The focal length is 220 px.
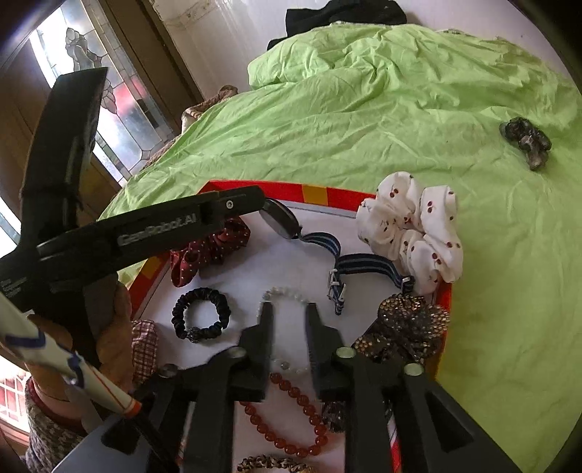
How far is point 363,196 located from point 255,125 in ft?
0.985

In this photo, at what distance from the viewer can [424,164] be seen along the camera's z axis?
0.211 meters

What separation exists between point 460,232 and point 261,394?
0.199 m

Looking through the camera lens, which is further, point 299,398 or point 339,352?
point 299,398

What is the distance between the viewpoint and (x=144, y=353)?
146 mm

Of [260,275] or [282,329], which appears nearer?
[282,329]

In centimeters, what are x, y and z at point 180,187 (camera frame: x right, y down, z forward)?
(-16.7, -10.1, 31.3)

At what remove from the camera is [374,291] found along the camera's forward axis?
0.496 feet

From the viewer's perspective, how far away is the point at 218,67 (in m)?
0.748

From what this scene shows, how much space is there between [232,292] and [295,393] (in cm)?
9.7

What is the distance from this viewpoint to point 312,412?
0.362ft

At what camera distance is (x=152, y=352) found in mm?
151

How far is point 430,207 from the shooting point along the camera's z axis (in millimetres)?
112

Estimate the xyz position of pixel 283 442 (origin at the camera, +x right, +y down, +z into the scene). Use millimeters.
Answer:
(-2, 119, 101)

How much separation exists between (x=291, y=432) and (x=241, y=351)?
3.40 inches

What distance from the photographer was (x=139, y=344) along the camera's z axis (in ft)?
0.484

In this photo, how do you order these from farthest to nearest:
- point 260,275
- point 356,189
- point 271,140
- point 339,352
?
1. point 271,140
2. point 356,189
3. point 260,275
4. point 339,352
